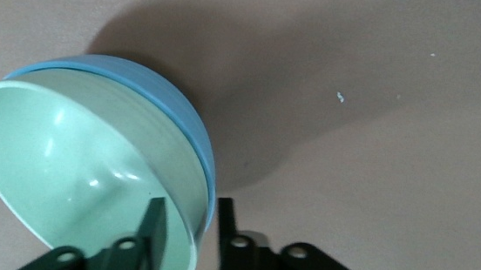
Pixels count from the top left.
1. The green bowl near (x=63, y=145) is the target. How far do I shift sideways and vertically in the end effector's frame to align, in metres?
Move 0.084 m left and 0.021 m up.
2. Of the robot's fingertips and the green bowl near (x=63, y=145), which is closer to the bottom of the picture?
The robot's fingertips are closer to the bottom edge than the green bowl near (x=63, y=145).
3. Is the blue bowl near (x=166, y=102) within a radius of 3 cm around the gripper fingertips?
nope
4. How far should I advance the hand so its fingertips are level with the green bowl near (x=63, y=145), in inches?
Looks like 2.1 in.
